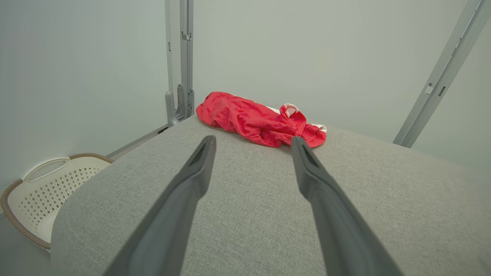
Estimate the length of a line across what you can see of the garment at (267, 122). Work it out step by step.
Actual span ≈ 30.5 cm
Edges: (196, 110), (326, 133)
Span in the image = √((326 - 196)² + (133 - 110)²) = 132 px
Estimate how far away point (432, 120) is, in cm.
66.4
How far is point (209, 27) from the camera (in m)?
0.84
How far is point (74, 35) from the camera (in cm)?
48.8
